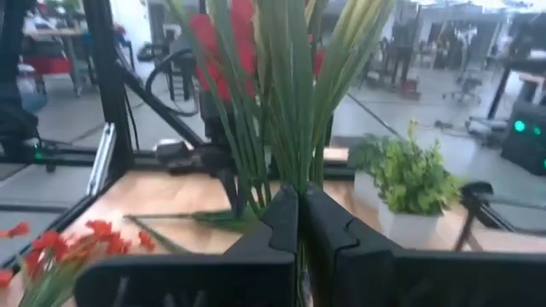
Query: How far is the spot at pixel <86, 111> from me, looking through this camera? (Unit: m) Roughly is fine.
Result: 3.29
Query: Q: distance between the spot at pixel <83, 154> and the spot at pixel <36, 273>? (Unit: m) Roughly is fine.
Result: 0.37
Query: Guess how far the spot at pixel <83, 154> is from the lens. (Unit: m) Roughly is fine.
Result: 0.63
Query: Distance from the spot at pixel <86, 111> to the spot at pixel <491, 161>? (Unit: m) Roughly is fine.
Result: 4.57
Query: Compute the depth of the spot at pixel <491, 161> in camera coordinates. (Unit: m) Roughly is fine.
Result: 2.87
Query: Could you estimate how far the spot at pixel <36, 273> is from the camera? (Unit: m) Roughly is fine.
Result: 0.33
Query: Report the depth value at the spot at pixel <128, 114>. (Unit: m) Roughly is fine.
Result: 0.59
